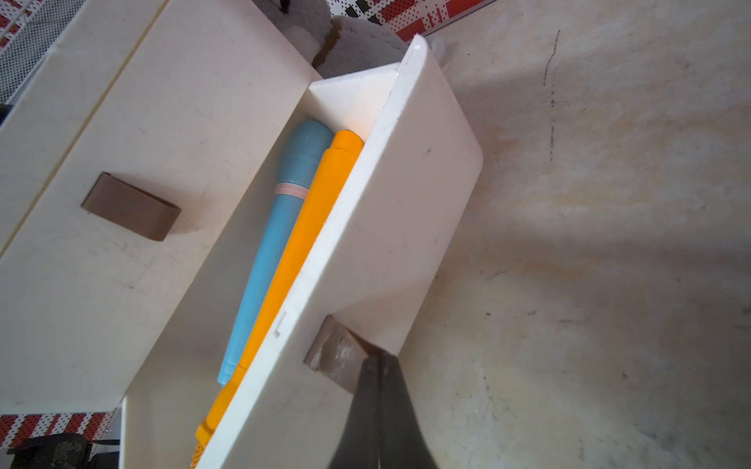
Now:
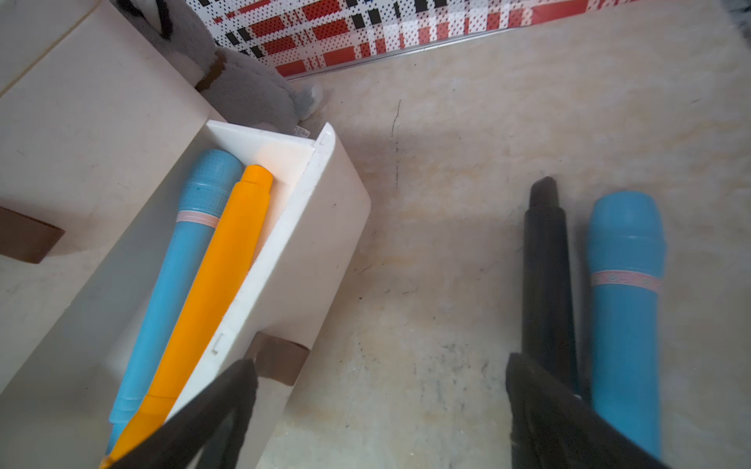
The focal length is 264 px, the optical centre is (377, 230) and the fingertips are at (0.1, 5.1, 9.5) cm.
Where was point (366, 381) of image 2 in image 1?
[494, 436]
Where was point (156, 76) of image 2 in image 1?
[256, 36]
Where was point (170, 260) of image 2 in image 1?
[267, 237]
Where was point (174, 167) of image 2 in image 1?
[276, 142]
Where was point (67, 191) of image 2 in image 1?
[181, 169]
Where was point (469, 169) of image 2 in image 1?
[711, 117]
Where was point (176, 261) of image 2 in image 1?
[271, 238]
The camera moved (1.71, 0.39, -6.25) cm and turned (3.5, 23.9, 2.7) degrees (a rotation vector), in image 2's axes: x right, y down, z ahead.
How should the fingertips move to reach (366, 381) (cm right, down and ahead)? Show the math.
Match in image 1: (494, 436)
Lens distortion: small
Without the rotation = (494, 436) rotated by (-3.5, -23.9, -2.7) degrees = (389, 439)
Shift in y = 439 - 381 = 58 px
Pixels from centre = 439 - 230 = 209 px
Depth = (focal length × move down - pixels from centre × move ahead) / shift = (264 × 0.39 - 209 × (-6.25)) / 58 = (102.96 - (-1306.25)) / 58 = 1409.21 / 58 = 24.3 cm
Right of the camera ≈ -1.1 cm
Down from the camera ≈ 13.0 cm
From the fingertips = (right, down, depth) - fingertips = (-1.1, 13.0, 24.3) - (0.1, 5.1, 9.5) = (-1.2, 7.9, 14.8) cm
Between the fingers? no
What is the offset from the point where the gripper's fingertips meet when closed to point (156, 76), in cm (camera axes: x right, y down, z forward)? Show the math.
Match in image 1: (256, 36)
Lens distortion: small
Without the rotation = (256, 36) rotated by (-3.5, -23.9, -2.7) degrees = (78, 6)
Shift in x = 78 - 156 = -78 px
Pixels from centre = 78 - 377 = -299 px
Depth = (focal length × move right - pixels from centre × move ahead) / shift = (264 × 1.71 - (-299) × (-6.25)) / (-78) = (451.44 - 1868.75) / (-78) = -1417.31 / (-78) = 18.2 cm
Right of the camera ≈ -15.4 cm
Down from the camera ≈ -10.0 cm
From the fingertips = (right, down, depth) - fingertips = (-15.4, -10.0, 18.2) - (0.1, 5.1, 9.5) = (-15.5, -15.1, 8.7) cm
Between the fingers? no
